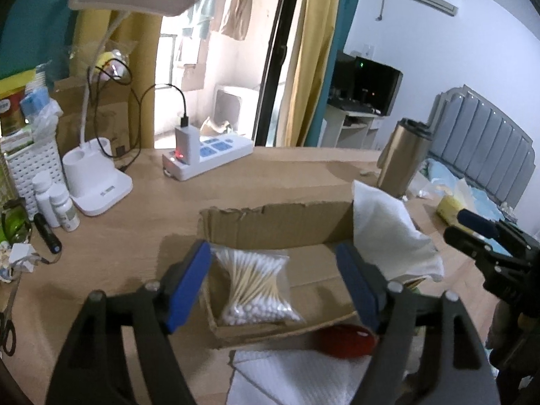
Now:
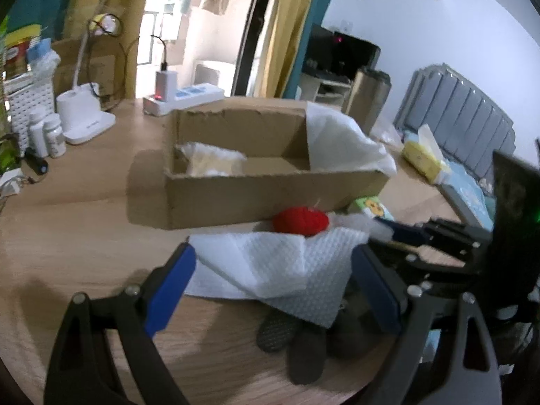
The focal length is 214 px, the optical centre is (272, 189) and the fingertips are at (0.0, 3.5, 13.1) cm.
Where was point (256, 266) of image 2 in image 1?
[302, 393]
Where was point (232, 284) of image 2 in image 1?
[276, 402]
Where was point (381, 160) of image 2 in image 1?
[430, 261]
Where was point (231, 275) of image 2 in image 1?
[275, 396]
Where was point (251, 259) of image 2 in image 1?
[297, 387]
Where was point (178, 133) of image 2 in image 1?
[211, 232]
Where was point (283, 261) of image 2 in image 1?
[327, 393]
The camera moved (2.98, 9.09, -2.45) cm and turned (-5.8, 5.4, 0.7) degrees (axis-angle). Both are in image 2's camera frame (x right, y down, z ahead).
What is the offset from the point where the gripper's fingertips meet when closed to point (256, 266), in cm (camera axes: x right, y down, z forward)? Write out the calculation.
Same point in image 1: (302, 393)
Lens distortion: too large to triangulate
Estimated depth ≈ 15.3 cm
Right of the camera ≈ -1.1 cm
Down from the camera ≈ 5.8 cm
Offset = (right, down, depth) - fingertips = (-1.1, 5.8, 15.3) - (0.0, 3.5, 13.1) = (-1.1, 2.3, 2.2) cm
Would closing now pinch that exact spot? no
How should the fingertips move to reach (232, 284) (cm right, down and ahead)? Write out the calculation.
Same point in image 1: (276, 402)
Lens distortion: too large to triangulate
Estimated depth ≈ 14.5 cm
Right of the camera ≈ -2.9 cm
Down from the camera ≈ 7.0 cm
Offset = (right, down, depth) - fingertips = (-2.9, 7.0, 14.5) - (0.0, 3.5, 13.1) = (-2.9, 3.5, 1.4) cm
Would closing now pinch that exact spot? no
